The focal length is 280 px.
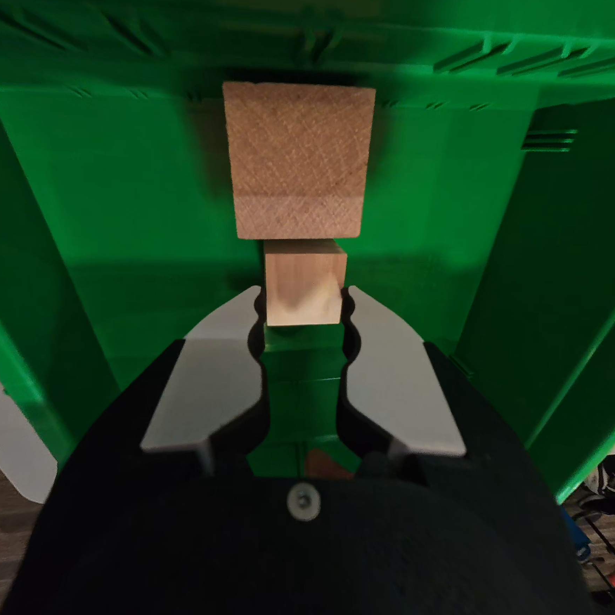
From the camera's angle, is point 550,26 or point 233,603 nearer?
point 233,603

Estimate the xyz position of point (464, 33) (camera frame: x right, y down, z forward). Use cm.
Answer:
(3.8, -6.7, 6.9)

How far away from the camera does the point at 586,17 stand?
0.063 meters

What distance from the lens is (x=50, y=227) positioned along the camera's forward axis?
5.82 inches

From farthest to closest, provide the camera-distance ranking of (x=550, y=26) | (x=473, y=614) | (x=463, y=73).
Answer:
(x=463, y=73)
(x=550, y=26)
(x=473, y=614)

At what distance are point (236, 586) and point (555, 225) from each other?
19.5 centimetres

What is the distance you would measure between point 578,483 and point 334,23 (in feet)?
0.755

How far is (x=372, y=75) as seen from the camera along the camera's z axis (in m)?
0.098

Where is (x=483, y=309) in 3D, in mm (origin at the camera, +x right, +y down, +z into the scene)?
(124, 1, 201)

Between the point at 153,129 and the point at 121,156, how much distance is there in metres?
0.021

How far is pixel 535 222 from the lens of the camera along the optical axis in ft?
0.523

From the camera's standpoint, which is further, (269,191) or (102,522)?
(269,191)

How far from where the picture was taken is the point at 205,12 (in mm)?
61

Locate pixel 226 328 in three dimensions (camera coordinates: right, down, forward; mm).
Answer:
(-29, 7, 99)

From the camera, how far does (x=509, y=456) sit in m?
0.063

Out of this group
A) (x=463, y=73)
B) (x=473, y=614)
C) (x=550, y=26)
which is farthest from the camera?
(x=463, y=73)

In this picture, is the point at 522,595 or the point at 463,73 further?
the point at 463,73

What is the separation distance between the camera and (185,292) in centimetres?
17.6

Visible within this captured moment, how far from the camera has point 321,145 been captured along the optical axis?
0.100 metres

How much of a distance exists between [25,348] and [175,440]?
0.128 m

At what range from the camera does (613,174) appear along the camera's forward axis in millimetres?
124

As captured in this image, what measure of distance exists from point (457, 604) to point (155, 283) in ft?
0.598

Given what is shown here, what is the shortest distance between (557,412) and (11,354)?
0.281 m
